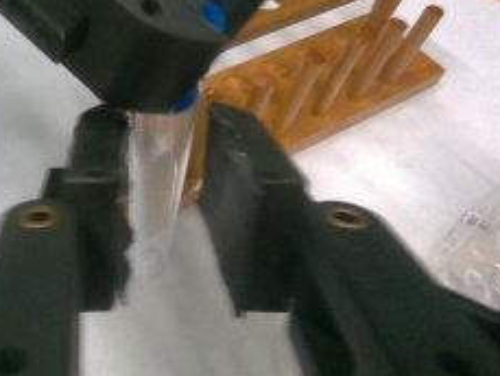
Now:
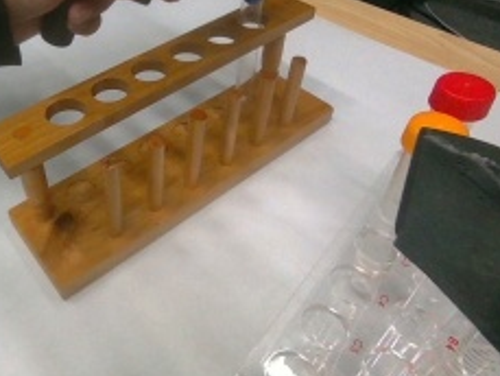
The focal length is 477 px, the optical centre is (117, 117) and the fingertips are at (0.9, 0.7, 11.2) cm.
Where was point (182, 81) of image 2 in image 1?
[297, 15]
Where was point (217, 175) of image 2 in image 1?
[308, 126]
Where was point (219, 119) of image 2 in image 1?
[328, 65]
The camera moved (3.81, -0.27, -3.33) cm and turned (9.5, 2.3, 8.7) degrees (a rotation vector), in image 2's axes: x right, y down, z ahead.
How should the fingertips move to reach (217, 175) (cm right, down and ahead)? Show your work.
In image 1: (308, 126)
Lens distortion: small
Without the rotation = (308, 126) rotated by (-9.5, -2.3, -8.7) degrees = (293, 177)
Disparity in x = 293 - 217 = 76 px
Pixels from centre = 293 - 117 = 176 px
Depth = (focal length × move right - pixels from centre × move ahead) / disparity = (477 × 3.81 - 176 × (-3.33)) / 76 = (1817.37 - (-586.08)) / 76 = 2403.45 / 76 = 31.6 cm
Right of the camera = (x - centre x) × depth / focal length = (217 - 117) × 31.6 / 477 = 6.6 cm
Down from the camera = (y - centre y) × depth / focal length = (175 - 117) × 31.6 / 477 = 3.8 cm
From the fingertips = (right, down, depth) - fingertips = (6.6, 3.8, 31.6) - (0.9, 0.7, 11.2) = (5.7, 3.1, 20.4) cm
Is that point where the fingertips would close? no
